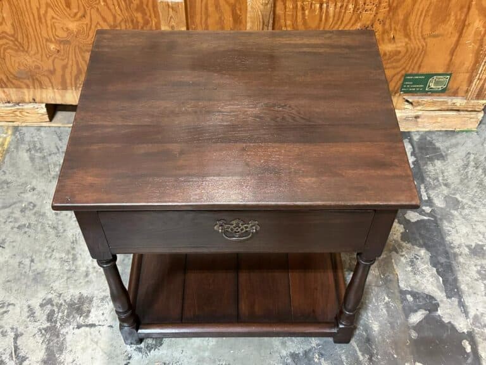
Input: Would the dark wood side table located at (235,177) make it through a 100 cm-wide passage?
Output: Yes
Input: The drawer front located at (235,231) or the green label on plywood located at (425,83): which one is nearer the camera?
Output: drawer front
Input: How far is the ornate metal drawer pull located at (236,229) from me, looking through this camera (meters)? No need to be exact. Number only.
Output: 1.50
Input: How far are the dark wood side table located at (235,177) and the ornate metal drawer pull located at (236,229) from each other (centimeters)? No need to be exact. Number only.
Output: 10
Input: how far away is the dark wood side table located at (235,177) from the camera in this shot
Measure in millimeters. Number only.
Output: 1468
